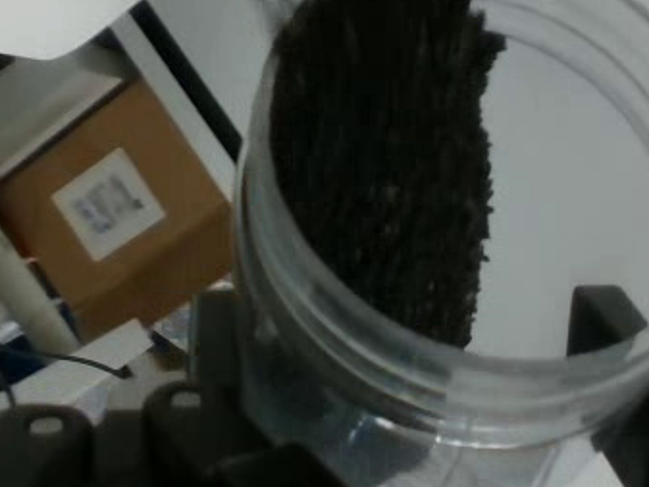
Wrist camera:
(1) Depth of the spot at pixel (106,128) minus depth of the spot at pixel (228,351)? Roughly is fine. Tell me briefly.
Solution: About 108 centimetres.
(2) Depth of the spot at pixel (62,93) minus depth of the spot at pixel (195,461)? Roughly is fine. Tell me briefly.
Solution: About 101 centimetres.
(3) Which is nearer in depth, the spot at pixel (4,345) or the spot at pixel (214,2)? Answer in a sentence.
Solution: The spot at pixel (214,2) is in front.
(4) What's the camera depth reading for the spot at pixel (210,147)? Roughly is fine. Tell me briefly.
Solution: Roughly 95 centimetres.
